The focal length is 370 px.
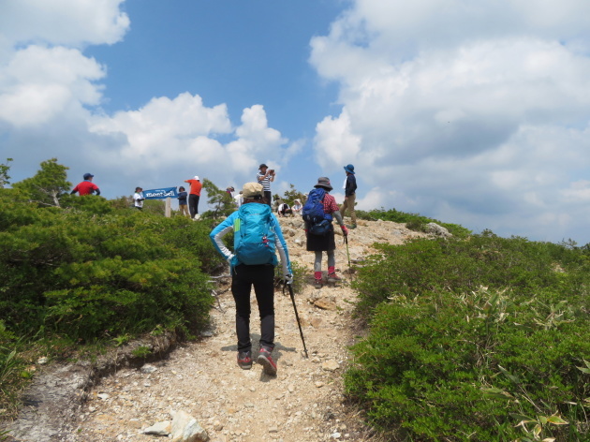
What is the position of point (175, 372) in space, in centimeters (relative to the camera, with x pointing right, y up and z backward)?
(-150, -190, -462)

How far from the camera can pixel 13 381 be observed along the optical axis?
337 centimetres

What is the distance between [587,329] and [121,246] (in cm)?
531

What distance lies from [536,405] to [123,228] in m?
5.44

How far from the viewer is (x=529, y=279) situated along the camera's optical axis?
6.09 meters

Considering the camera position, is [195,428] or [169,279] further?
[169,279]

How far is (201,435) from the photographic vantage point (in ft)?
11.4

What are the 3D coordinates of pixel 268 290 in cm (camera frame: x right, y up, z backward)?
(-36, -93, -491)

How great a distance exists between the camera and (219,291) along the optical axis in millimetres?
7848

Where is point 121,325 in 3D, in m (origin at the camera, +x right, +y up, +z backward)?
(-2.21, -1.33, -4.68)

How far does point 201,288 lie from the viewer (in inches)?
236

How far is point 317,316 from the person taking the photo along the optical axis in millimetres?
6824

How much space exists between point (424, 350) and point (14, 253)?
4.50m

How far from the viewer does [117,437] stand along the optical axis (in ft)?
11.3

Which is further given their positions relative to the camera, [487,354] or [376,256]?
[376,256]

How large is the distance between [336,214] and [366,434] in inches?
202

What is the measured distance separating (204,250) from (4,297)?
4.19 meters

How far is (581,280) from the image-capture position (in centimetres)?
695

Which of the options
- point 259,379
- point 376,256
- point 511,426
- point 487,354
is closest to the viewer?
point 511,426

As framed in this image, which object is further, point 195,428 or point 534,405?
point 195,428

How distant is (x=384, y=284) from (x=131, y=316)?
3.70 metres

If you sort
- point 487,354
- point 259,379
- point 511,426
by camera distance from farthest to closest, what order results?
point 259,379, point 487,354, point 511,426

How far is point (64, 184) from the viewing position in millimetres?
7266
